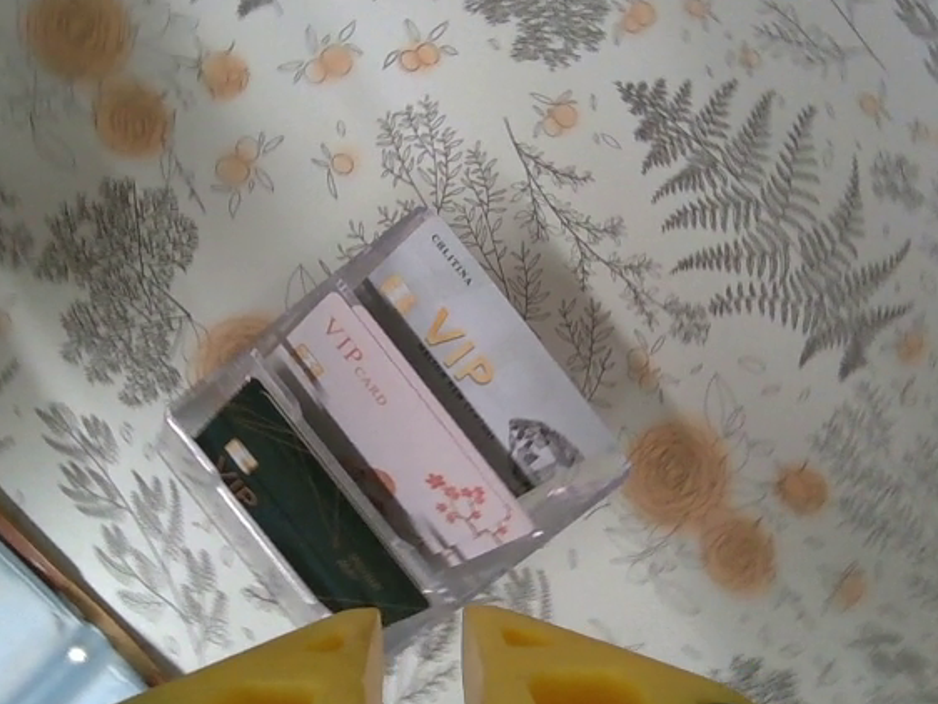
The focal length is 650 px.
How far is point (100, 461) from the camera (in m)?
0.237
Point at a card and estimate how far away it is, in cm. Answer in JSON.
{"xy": [356, 376], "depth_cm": 20.1}
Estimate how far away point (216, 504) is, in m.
0.239
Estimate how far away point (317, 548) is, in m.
0.216
